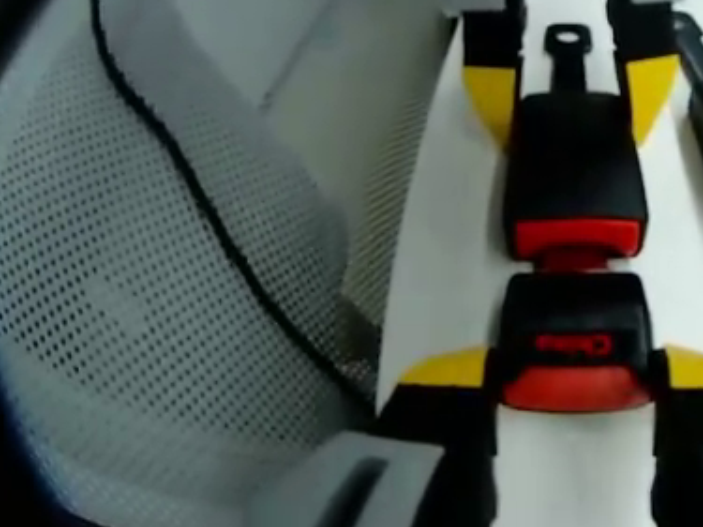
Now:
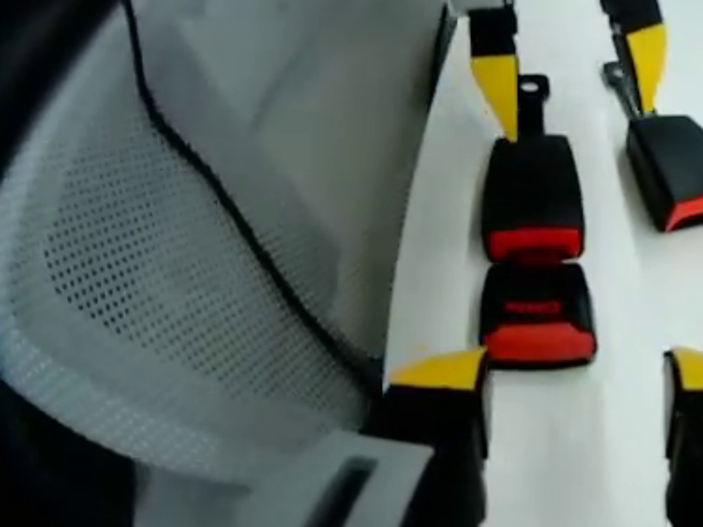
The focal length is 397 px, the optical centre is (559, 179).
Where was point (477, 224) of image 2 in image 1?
[497, 218]
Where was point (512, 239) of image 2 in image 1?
[547, 231]
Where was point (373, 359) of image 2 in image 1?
[370, 372]
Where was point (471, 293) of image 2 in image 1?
[490, 303]
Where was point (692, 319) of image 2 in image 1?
out of view
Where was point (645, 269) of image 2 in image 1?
out of view
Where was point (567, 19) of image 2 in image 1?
out of view
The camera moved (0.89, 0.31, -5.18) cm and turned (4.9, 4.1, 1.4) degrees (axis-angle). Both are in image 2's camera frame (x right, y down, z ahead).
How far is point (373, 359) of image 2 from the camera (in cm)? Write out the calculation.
Same point in image 1: (370, 372)
Lens distortion: too large to triangulate
Depth ≈ 17.9 cm
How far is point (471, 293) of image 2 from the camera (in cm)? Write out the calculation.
Same point in image 1: (490, 303)
Lens distortion: small
With the camera's turn undone = (490, 303) rotated by (-4.9, -4.1, -1.4) degrees = (461, 346)
Parallax in y = 346 - 293 = 53 px
Pixels from centre = 346 - 179 = 167 px
Depth = (focal length · move down - pixels from centre · move ahead) / parallax = (397 · 0.31 - 167 · (-5.18)) / 53 = (123.07 - (-865.06)) / 53 = 988.13 / 53 = 18.6 cm
